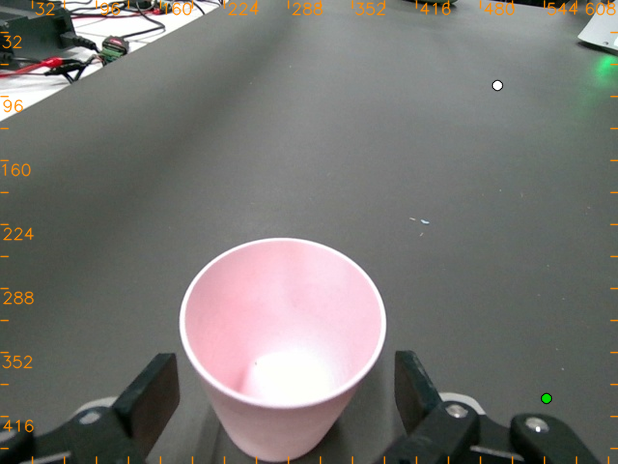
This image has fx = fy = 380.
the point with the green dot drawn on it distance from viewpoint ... 0.208 metres
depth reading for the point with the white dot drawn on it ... 0.640 metres
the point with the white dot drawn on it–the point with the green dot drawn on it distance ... 0.588 metres
